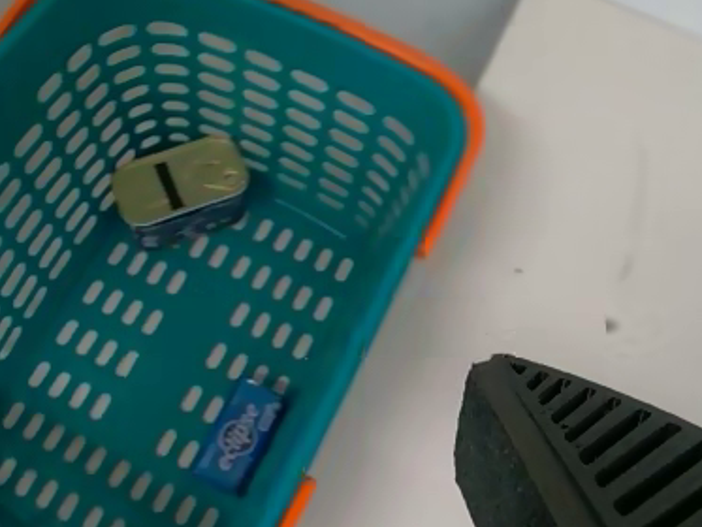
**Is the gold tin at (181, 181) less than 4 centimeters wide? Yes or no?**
no

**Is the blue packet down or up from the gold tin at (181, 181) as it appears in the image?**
down

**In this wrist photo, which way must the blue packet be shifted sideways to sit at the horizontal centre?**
right

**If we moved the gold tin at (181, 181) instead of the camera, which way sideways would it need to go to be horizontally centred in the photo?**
right

